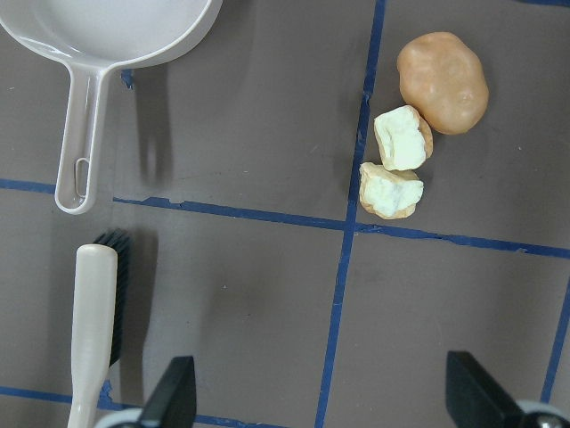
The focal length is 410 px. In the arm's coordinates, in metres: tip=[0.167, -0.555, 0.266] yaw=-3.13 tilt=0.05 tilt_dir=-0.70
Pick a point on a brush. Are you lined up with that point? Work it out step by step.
Brush: pixel (101, 260)
Where the gripper would land: (310, 249)
Offset right in the image: about -0.197 m
Offset up in the image: about -0.001 m
Image right, in the arm's axes = (cos(yaw), sin(yaw)) = (cos(-3.13), sin(-3.13)) = (-1.000, -0.012)
Image up, in the arm's axes = (-sin(yaw), cos(yaw)) = (0.012, -1.000)
Move = offset right * image right + offset up * image up = -0.197 * (-1.000, -0.012) + (-0.001) * (0.012, -1.000) = (0.197, 0.003) m
Goal = tip + move = (0.167, -0.555) + (0.197, 0.003) = (0.364, -0.552) m
Distance to move = sqrt(0.197^2 + 0.003^2) = 0.197 m
Lined up (within 0.02 m)? 0.197 >= 0.02, so no
